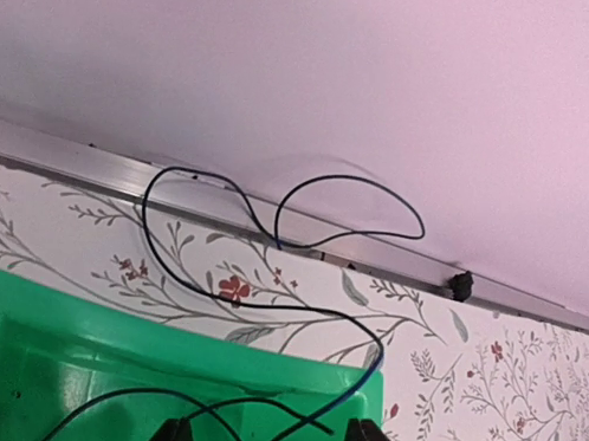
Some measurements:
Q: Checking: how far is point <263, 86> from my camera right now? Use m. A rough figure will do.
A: 0.16
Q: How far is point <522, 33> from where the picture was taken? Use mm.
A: 128
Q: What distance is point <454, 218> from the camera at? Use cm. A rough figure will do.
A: 26
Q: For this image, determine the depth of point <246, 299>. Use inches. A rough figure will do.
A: 8
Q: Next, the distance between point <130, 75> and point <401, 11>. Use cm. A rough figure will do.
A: 11
